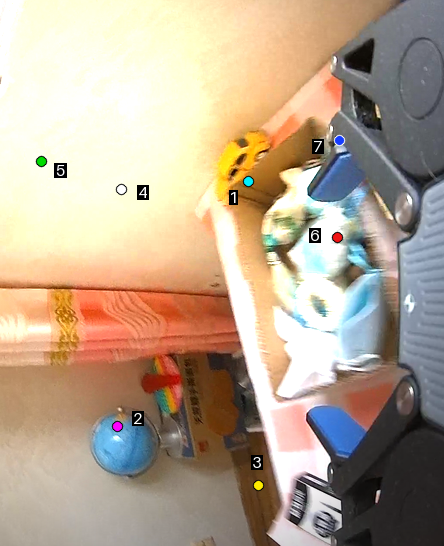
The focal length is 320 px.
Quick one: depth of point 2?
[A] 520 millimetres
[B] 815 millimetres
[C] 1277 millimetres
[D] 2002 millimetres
[B] 815 millimetres
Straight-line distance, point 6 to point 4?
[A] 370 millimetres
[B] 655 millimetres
[A] 370 millimetres
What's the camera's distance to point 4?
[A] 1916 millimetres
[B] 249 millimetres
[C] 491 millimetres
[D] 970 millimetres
[C] 491 millimetres
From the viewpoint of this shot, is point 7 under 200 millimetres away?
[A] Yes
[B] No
[A] Yes
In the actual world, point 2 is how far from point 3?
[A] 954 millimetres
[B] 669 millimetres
[B] 669 millimetres
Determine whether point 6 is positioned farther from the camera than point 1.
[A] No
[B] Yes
[A] No
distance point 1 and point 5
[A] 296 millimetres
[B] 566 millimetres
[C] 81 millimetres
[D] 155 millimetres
[A] 296 millimetres
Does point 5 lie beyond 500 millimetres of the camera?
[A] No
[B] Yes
[A] No
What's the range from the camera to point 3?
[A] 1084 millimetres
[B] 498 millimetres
[A] 1084 millimetres
